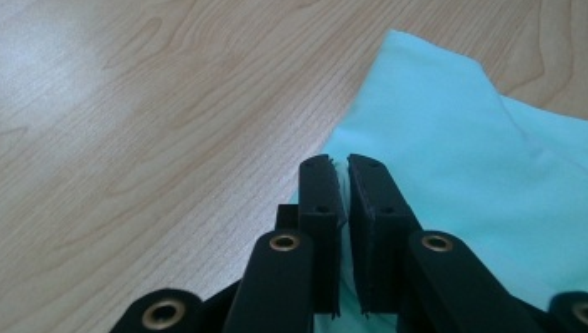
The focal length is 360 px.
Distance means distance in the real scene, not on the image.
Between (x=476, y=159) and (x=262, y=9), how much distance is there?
0.122m

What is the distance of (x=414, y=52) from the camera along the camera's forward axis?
5.42 inches

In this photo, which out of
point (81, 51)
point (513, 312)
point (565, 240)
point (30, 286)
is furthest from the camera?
point (81, 51)

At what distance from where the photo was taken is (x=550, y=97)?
14.3 cm

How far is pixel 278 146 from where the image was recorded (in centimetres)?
13.6

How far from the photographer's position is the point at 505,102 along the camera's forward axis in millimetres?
128

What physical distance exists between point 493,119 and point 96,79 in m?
0.155

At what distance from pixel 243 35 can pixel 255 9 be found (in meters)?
0.019

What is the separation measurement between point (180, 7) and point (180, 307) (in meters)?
0.158

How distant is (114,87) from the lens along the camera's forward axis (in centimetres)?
15.3

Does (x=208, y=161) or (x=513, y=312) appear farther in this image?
(x=208, y=161)

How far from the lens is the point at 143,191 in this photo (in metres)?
0.128

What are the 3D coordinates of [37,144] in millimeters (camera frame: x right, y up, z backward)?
(-97, 8, -140)

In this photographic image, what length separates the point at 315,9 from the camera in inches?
6.83

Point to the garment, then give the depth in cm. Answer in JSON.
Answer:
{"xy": [490, 164], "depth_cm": 10.7}

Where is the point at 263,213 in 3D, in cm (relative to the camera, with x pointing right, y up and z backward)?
(-1.0, -1.6, -12.2)

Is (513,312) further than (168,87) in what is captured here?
No

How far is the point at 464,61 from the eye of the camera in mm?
131
